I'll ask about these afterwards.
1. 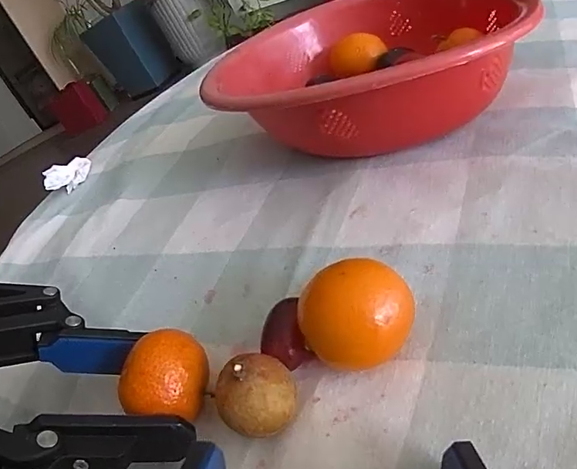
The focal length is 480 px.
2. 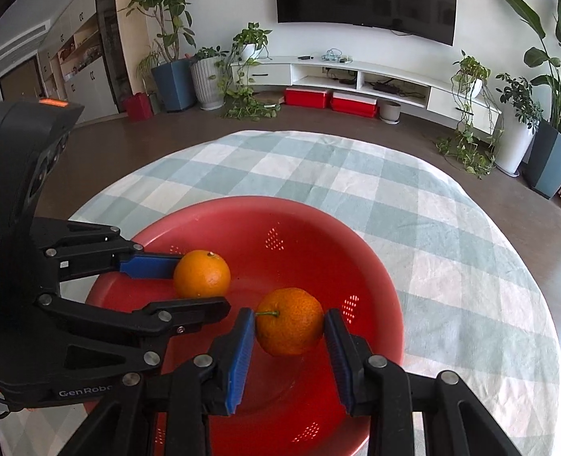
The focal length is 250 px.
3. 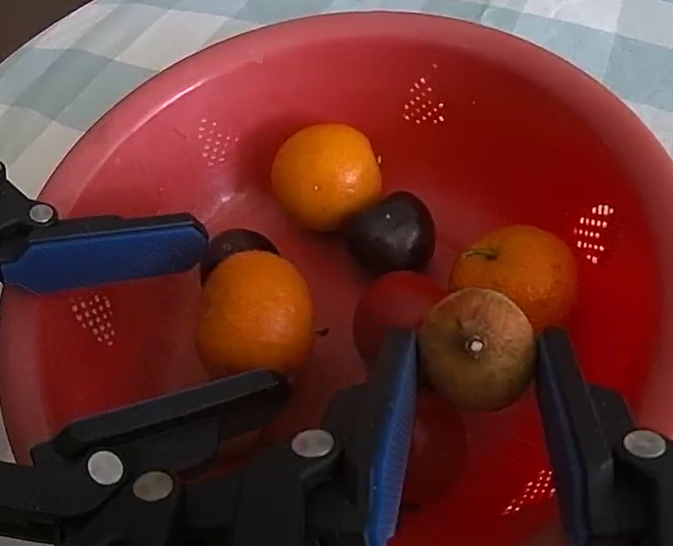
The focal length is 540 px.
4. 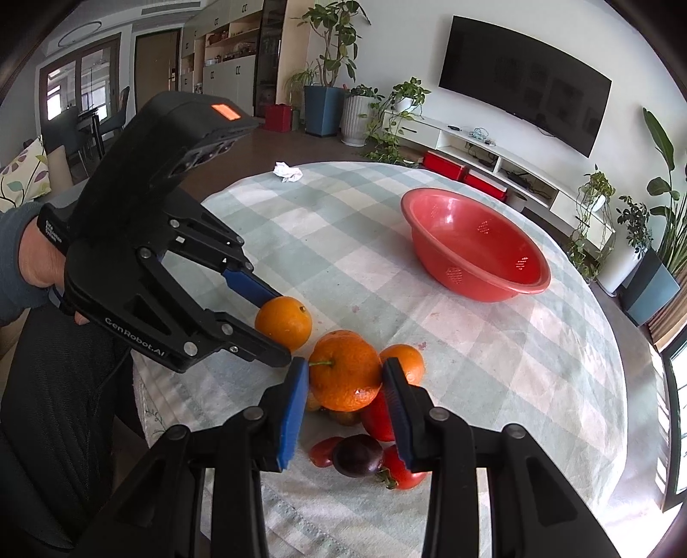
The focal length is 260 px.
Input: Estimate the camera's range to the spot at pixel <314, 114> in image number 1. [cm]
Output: 20.9 centimetres
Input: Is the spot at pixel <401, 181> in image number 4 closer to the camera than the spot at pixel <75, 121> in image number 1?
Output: yep
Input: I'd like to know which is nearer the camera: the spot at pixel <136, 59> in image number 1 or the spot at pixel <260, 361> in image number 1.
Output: the spot at pixel <260, 361> in image number 1
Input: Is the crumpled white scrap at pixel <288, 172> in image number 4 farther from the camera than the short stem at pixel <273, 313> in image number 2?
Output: yep
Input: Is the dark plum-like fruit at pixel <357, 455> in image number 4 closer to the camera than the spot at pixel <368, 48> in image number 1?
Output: yep
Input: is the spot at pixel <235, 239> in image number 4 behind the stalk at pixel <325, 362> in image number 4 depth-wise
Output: yep
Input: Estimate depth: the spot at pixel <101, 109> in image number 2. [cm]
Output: 263.5 centimetres
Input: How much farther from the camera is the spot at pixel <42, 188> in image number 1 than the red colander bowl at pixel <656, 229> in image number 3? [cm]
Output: 228.9 centimetres
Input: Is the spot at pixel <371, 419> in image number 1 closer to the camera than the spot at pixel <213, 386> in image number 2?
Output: nope
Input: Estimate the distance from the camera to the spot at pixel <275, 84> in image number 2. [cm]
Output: 170.6 centimetres
